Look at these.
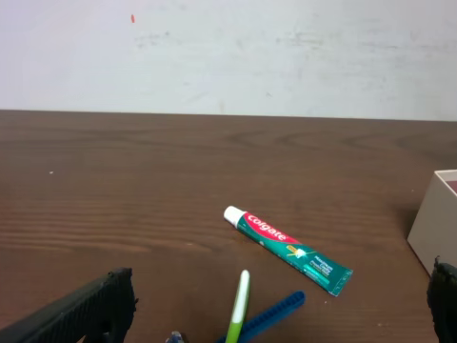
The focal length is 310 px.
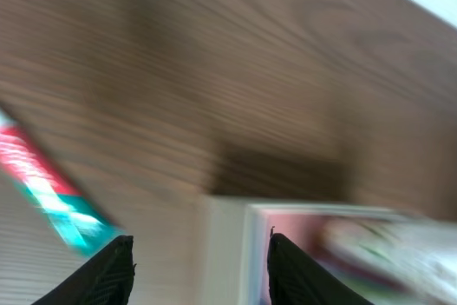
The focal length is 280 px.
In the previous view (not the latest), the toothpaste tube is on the right.
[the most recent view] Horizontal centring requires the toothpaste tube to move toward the right.
